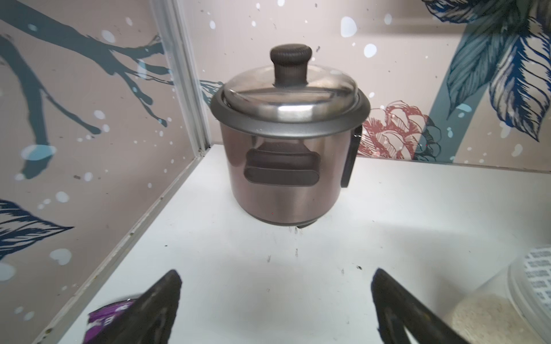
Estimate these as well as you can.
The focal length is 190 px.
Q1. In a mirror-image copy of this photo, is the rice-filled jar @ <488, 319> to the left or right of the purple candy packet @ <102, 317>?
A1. left

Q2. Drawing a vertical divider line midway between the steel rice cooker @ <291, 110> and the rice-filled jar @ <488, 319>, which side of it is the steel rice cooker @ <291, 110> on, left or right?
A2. left

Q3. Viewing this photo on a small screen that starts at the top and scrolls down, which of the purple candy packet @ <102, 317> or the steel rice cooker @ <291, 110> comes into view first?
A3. the steel rice cooker

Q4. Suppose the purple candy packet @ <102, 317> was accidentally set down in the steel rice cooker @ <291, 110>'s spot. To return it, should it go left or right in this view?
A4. left

